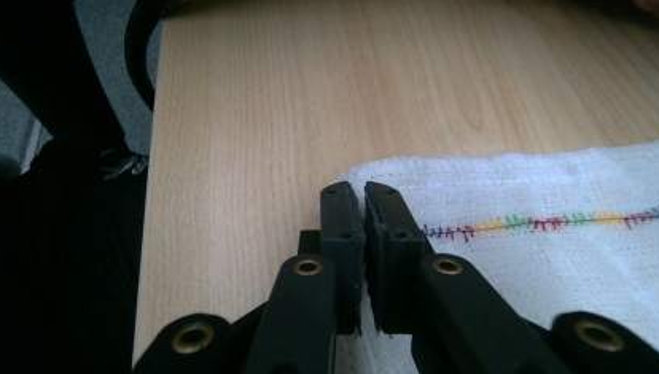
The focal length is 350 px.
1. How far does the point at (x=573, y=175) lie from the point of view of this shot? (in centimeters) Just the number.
11.0
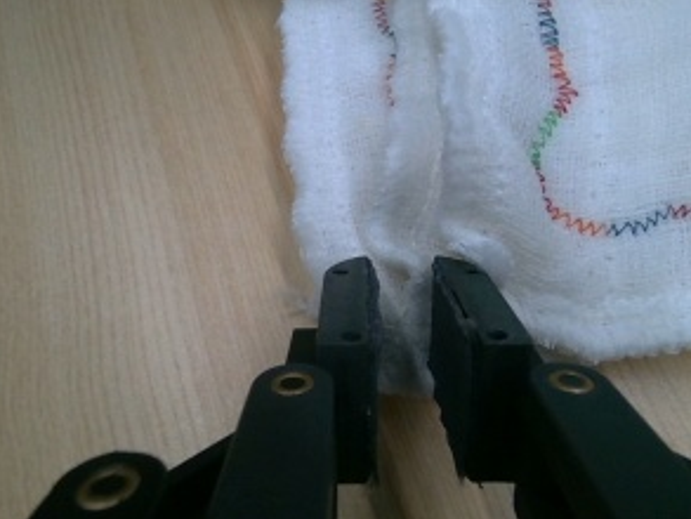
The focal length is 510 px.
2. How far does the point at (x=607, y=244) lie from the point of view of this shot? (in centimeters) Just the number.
10.0
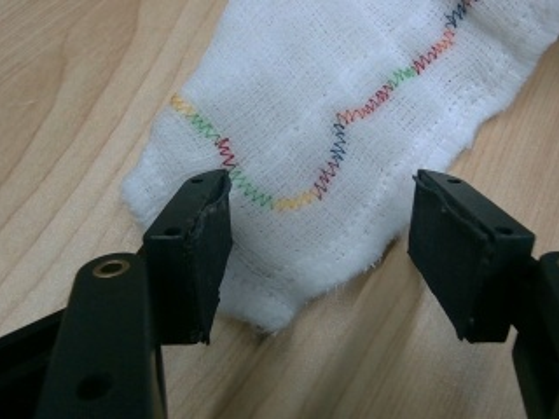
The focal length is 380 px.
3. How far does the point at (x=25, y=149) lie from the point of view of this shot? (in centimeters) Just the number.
12.4
